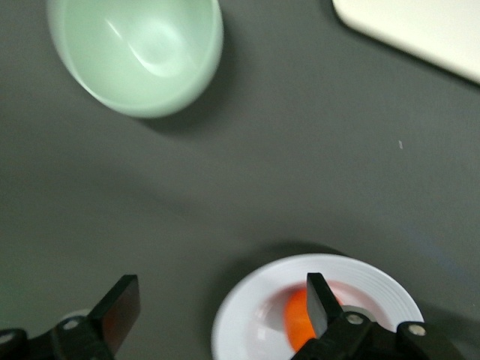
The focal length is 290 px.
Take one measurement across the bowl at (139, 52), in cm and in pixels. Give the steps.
Actual size ≈ 13.2 cm
Opposite edges: (61, 59), (220, 59)
Size in pixels = 220 - 61 = 159 px
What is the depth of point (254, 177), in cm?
30.4
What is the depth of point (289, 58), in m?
0.276
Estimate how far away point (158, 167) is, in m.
0.309
